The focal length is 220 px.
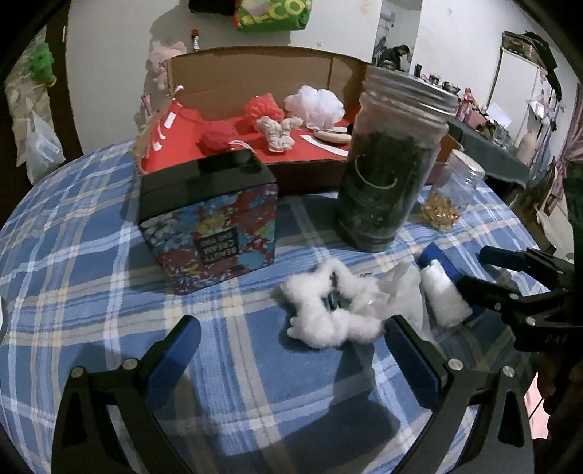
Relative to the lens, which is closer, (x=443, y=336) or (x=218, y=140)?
(x=443, y=336)

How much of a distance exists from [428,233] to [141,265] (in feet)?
0.806

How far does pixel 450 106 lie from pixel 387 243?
10.9 centimetres

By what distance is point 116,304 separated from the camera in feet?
0.368

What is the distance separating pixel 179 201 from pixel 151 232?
0.018 metres

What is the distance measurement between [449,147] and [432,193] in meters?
0.108

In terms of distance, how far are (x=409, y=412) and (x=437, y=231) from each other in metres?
0.171

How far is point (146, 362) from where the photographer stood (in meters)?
0.063

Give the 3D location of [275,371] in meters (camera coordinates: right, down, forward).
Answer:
(-0.008, 0.061, 0.103)

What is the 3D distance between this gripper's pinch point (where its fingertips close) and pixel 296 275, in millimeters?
22

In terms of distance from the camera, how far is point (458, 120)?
895 millimetres

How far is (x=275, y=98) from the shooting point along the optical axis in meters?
0.330

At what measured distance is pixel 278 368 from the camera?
10.5 centimetres

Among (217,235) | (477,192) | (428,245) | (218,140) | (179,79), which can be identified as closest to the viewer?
(217,235)

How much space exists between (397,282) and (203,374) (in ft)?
0.383

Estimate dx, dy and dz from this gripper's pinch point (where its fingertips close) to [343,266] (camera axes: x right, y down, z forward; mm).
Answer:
(33, -26, 10)

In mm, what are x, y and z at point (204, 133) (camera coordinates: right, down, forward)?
(-102, -139, 219)

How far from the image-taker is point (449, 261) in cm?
14.7

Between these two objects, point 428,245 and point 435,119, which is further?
point 428,245

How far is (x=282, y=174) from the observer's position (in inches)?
6.55

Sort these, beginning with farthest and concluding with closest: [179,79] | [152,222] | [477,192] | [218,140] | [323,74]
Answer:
[323,74], [477,192], [179,79], [218,140], [152,222]

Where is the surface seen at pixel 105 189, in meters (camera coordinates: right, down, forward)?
(-0.223, -0.076, 0.190)

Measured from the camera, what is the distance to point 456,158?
5.77 inches

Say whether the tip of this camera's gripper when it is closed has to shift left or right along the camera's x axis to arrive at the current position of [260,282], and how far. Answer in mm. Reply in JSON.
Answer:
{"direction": "left", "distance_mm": 20}

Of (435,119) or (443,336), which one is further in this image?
(443,336)

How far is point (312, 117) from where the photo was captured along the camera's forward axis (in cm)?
29.2

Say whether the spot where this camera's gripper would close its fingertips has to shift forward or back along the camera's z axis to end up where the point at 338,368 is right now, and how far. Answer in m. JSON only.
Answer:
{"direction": "back", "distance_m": 0.024}
